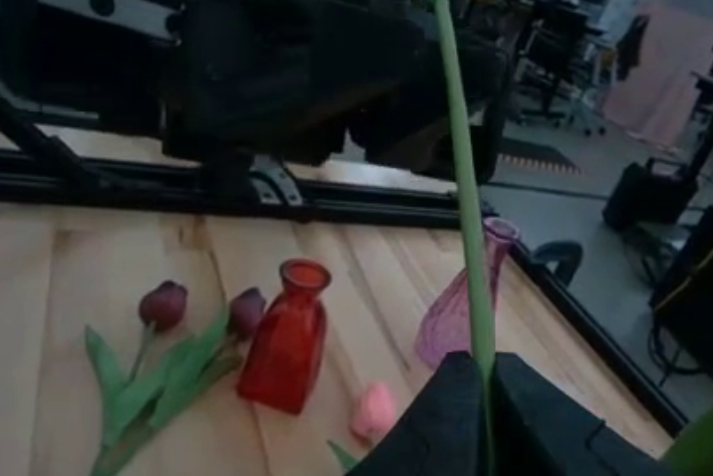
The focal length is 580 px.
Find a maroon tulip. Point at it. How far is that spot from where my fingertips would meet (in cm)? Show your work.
Where the fingertips would meet: pixel (486, 375), depth ≈ 10.9 cm
Maroon tulip: pixel (163, 303), depth ≈ 45.5 cm
Ahead = object depth - fingertip depth = 45.5 - 10.9 = 34.6 cm
Right of the fingertips ≈ -22.2 cm
Down from the fingertips ≈ 0.2 cm
Total distance = √(ahead² + right² + down²) = √(34.6² + (-22.2)² + 0.2²) = 41.1 cm
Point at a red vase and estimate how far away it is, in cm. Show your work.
Pixel: (285, 354)
Edges: (268, 404), (317, 264)
Size in the image = √((317 - 268)² + (404 - 264)²) = 148 px
Physical size ≈ 11.3 cm
Depth = focal length × physical size / size in the image = 580 × 11.3 / 148 = 44.3 cm
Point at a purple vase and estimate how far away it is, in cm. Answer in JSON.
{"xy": [446, 324], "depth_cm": 52.2}
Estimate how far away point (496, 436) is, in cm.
9.1
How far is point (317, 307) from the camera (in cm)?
41.8
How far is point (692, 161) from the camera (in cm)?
322.5
